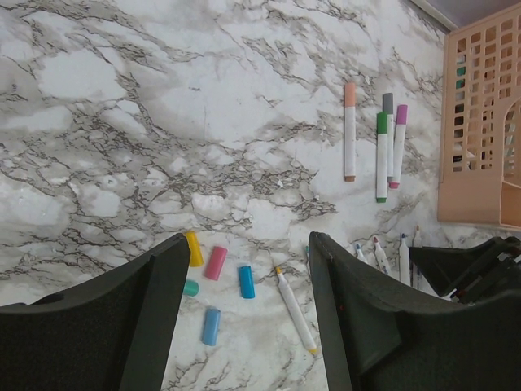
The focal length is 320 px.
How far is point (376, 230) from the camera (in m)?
0.431
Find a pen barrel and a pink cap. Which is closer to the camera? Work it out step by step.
Pen barrel: at (350, 112), depth ≈ 39.2 cm
Pink cap: at (214, 268), depth ≈ 29.5 cm
Depths: 29.5 < 39.2
Closer to the camera: pink cap
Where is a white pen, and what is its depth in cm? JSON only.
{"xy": [288, 296], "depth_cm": 33.9}
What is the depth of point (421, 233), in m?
0.490
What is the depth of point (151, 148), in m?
0.270
